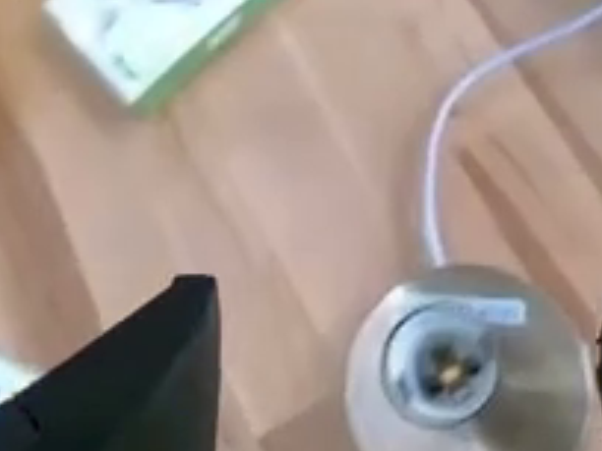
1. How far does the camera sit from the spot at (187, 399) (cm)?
~9.0 cm
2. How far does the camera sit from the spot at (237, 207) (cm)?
~45.1 cm
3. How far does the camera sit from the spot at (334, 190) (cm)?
~44.0 cm
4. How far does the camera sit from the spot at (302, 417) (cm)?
~41.4 cm
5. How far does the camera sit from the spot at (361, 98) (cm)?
~44.9 cm
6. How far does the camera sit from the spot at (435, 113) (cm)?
~43.5 cm
